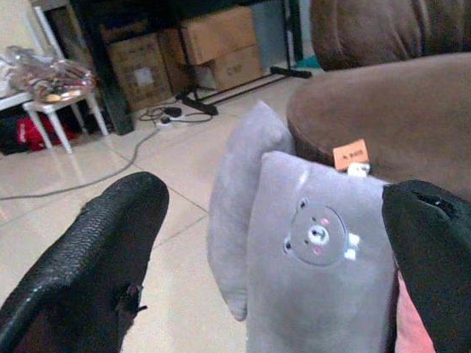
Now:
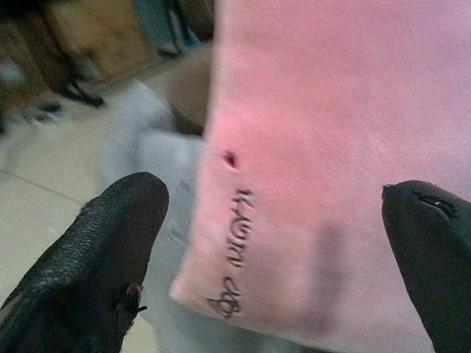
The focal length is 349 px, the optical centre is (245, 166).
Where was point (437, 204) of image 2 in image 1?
on the gripper
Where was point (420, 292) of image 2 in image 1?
on the gripper
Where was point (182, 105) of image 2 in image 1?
[302, 130]
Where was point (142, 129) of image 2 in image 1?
[265, 147]
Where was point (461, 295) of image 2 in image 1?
on the gripper
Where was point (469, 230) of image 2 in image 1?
on the gripper
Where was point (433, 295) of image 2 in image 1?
on the gripper
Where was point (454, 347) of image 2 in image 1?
on the gripper
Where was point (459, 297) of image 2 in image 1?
on the gripper
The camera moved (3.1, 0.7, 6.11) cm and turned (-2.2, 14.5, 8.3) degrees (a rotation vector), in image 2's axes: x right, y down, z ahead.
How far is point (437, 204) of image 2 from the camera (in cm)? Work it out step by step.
Same point in image 1: it moves with the camera, so can't triangulate
Depth by eye: about 8.0 cm
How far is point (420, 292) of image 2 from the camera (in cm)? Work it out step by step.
Same point in image 1: it moves with the camera, so can't triangulate
Depth by eye: about 8.5 cm
